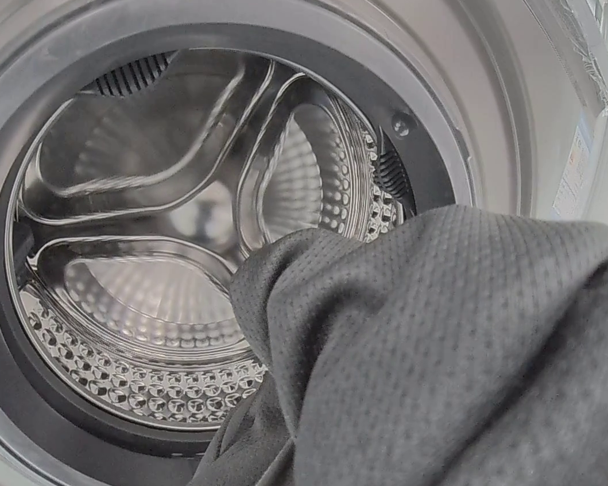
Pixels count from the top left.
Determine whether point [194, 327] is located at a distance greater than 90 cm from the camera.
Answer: No
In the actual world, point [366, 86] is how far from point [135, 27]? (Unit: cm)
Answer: My estimate is 10.7 cm.
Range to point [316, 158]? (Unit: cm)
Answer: It's roughly 45.4 cm from the lens.
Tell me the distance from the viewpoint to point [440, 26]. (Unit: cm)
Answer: Looks like 12.9 cm.
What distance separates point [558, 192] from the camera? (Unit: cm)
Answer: Approximately 21.3 cm.
